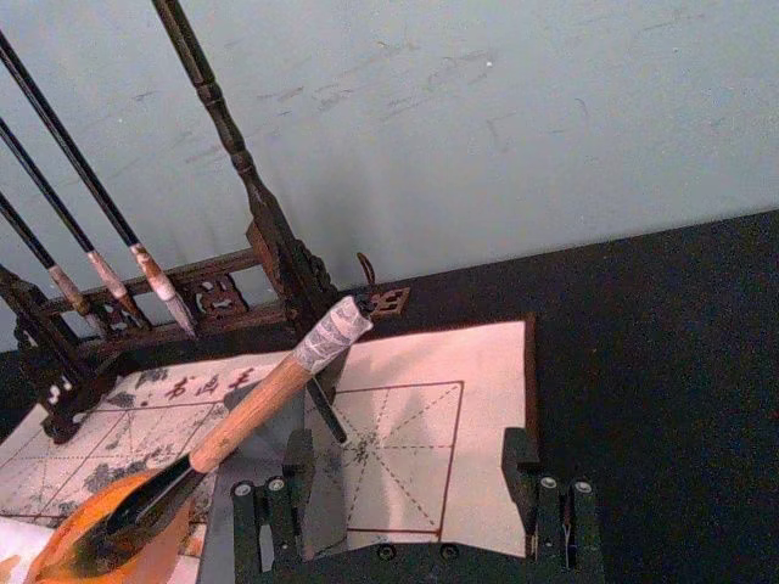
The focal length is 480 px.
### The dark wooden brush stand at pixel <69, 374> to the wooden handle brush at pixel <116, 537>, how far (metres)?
0.231 metres

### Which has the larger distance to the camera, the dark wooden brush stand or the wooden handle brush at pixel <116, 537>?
the dark wooden brush stand

